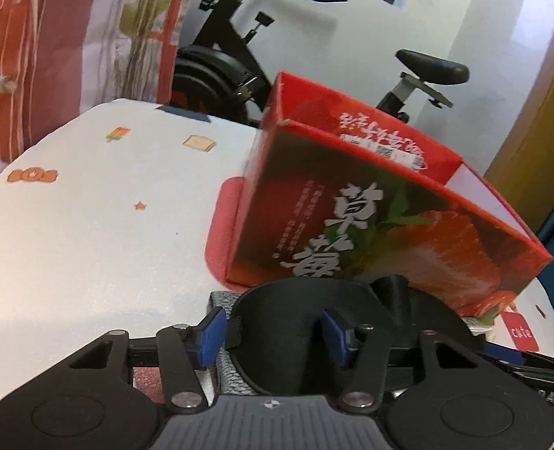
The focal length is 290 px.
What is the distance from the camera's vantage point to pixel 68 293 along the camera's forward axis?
0.158 metres

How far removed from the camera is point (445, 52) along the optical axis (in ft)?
3.004

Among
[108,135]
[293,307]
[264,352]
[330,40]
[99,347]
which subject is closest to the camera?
[99,347]

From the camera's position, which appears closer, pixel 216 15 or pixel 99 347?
pixel 99 347

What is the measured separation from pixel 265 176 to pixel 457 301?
8.37 inches

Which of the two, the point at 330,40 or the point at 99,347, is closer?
the point at 99,347

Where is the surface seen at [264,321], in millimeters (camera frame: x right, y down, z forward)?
(-7, 53, 154)

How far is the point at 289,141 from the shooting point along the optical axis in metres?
0.150

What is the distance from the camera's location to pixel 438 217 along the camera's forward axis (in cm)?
17.6

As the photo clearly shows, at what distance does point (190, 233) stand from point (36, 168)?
0.200 metres

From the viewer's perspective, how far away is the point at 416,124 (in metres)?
1.107

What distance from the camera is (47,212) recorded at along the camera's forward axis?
20.1cm

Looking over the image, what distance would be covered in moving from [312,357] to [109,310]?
0.131m

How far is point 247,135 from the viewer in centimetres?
46.4

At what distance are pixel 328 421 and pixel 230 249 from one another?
0.178m

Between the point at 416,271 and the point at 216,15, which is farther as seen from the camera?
the point at 216,15

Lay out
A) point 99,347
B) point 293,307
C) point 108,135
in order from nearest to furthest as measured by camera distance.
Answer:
point 99,347 → point 293,307 → point 108,135

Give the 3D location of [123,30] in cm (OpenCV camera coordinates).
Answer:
(-25.7, -33.7, 36.3)

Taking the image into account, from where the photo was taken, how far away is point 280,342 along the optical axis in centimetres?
14.6

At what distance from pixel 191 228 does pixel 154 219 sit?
1.38 inches

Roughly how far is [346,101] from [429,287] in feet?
0.810

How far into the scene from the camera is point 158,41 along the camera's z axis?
19.72 inches

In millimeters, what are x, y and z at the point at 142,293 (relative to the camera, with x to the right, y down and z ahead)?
(-94, 47, 183)
